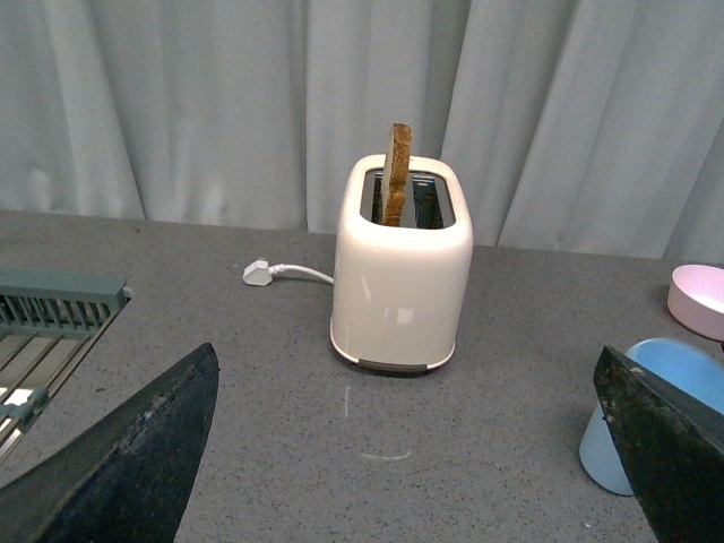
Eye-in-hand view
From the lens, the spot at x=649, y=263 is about 28 inches away.
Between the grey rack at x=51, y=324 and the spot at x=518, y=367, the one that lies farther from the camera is the grey rack at x=51, y=324.
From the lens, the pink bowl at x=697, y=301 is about 21 inches away.
